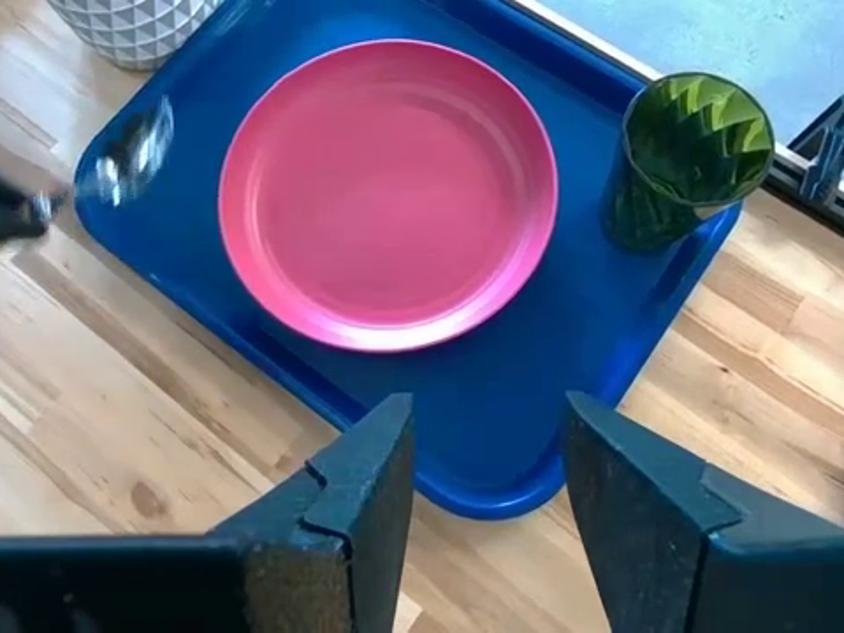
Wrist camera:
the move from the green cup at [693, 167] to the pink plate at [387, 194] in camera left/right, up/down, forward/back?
left 22.3cm, down 1.0cm and forward 4.5cm

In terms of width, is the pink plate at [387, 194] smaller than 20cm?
no

